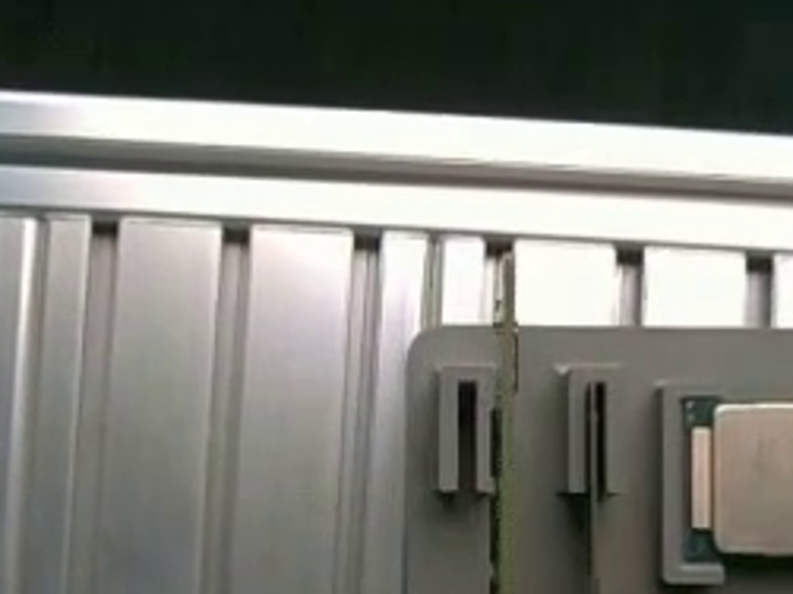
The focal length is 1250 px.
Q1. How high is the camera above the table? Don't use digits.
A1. Thirty-seven centimetres

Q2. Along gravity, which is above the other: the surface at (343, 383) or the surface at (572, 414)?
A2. The surface at (572, 414)

